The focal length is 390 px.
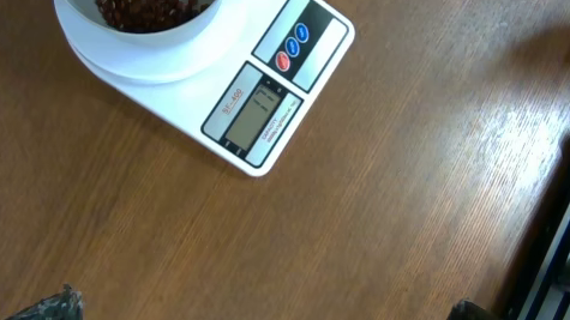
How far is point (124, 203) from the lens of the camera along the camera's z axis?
0.31 meters

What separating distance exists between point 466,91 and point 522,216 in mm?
118

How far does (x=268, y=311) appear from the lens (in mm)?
305

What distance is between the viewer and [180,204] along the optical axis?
0.31 meters

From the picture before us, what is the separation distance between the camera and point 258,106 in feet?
1.02

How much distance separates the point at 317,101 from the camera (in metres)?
0.34

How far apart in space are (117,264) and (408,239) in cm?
23.8

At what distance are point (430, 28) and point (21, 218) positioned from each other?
380mm

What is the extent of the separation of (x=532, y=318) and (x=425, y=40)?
9.71 inches

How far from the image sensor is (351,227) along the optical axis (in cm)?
32.1

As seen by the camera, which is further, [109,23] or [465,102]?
[465,102]

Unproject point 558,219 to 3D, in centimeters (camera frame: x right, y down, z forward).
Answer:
(22.4, 4.9, 32.3)

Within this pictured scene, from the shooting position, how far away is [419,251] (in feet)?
1.06

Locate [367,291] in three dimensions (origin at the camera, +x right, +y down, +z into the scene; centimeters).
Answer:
(6.7, 10.8, 31.5)

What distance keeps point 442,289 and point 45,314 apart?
1.026 ft

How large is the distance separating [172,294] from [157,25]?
20.4 cm

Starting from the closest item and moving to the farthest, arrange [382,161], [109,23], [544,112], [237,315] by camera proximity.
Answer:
[109,23] < [237,315] < [382,161] < [544,112]

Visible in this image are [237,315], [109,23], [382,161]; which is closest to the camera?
[109,23]

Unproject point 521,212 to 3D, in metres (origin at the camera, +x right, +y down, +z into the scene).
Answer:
(0.203, 0.046, 0.338)

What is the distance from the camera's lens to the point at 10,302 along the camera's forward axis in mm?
286

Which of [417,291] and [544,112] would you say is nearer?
[417,291]

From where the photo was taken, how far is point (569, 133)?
353mm

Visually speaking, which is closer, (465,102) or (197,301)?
(197,301)
